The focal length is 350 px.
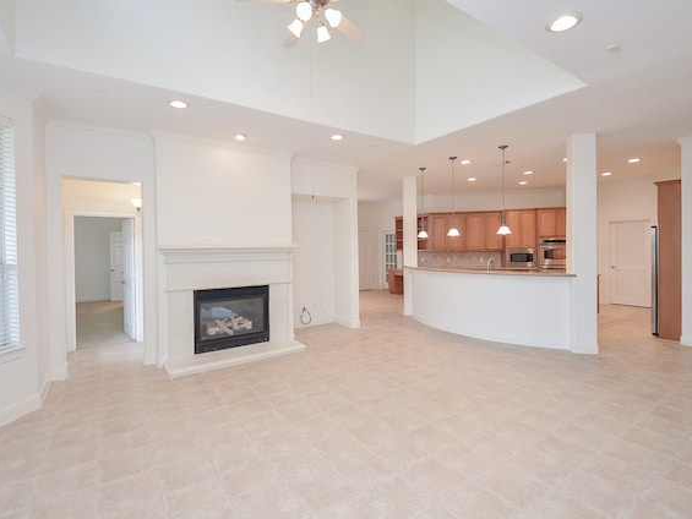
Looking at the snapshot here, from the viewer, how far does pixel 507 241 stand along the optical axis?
8.92 meters

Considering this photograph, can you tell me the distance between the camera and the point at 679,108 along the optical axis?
3.78 metres

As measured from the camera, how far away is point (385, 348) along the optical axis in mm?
4932

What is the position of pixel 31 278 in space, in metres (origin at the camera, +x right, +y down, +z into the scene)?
(-2.86, 0.17, 3.22)

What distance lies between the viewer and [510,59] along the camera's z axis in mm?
3875

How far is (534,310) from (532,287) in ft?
1.08

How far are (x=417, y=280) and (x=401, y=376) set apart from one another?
10.7ft

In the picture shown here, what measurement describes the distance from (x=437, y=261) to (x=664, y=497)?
8.14 meters

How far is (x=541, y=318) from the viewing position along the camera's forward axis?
4869 millimetres

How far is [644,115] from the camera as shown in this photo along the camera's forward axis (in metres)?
3.98

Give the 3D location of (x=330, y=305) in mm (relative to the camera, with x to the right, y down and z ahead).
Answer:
(-298, 875, 6679)

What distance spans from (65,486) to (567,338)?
5364 mm

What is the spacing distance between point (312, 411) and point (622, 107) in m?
4.43

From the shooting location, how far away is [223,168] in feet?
15.6

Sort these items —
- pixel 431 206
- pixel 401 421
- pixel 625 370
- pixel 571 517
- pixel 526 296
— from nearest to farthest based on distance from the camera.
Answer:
pixel 571 517 < pixel 401 421 < pixel 625 370 < pixel 526 296 < pixel 431 206

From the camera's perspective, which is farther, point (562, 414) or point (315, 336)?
point (315, 336)

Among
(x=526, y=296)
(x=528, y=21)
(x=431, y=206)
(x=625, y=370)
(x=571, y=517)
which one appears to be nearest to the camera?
(x=571, y=517)

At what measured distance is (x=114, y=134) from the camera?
13.8 feet

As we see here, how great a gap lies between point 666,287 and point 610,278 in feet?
10.8

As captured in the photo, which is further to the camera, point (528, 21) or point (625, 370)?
point (625, 370)

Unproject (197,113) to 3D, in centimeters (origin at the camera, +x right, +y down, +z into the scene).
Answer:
(-158, -157, 378)

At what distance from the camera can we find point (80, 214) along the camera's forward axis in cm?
528

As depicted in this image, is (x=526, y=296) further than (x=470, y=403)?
Yes
